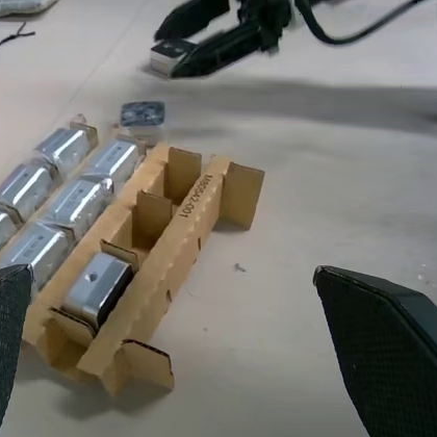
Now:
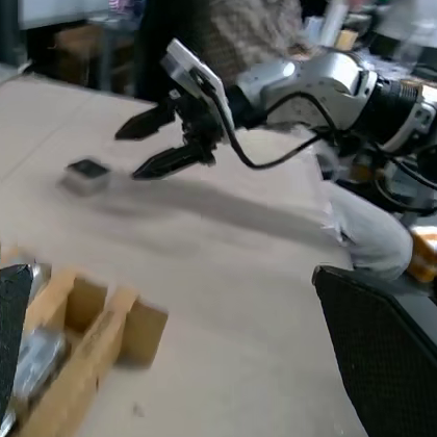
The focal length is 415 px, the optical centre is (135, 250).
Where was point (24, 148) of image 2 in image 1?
[107, 39]
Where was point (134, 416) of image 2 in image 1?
[237, 270]
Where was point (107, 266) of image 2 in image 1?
[201, 141]
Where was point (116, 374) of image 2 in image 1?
[216, 235]
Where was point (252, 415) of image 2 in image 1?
[357, 265]
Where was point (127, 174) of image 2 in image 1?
hidden
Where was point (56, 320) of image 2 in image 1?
[156, 191]
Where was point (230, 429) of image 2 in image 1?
hidden
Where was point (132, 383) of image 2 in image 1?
[233, 243]
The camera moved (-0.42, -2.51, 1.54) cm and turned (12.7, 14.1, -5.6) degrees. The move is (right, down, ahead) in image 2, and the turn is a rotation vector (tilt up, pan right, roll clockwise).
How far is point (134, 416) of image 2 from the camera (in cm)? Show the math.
Match in image 1: (237, 270)
Lens distortion: small
With the camera's turn undone = (237, 270) rotated by (-12.7, -14.1, 5.6) degrees = (127, 368)
Shift in y = 368 - 416 = -48 px
Pixels from centre = 368 - 250 = 118 px
Depth = (focal length * move down - pixels from centre * move ahead) / shift = (415 * (-2.51) - 118 * 1.54) / (-48) = (-1041.65 - 181.72) / (-48) = -1223.37 / (-48) = 25.5 cm
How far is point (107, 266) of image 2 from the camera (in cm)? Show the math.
Match in image 1: (201, 141)
Lens distortion: small
With the camera's turn undone = (201, 141) rotated by (-12.7, -14.1, 5.6) degrees = (103, 238)
Shift in y = 238 - 266 = -28 px
Pixels from centre = 238 - 250 = -12 px
Depth = (focal length * move down - pixels from centre * move ahead) / shift = (415 * (-2.51) - (-12) * 1.54) / (-28) = (-1041.65 - (-18.48)) / (-28) = -1023.17 / (-28) = 36.5 cm
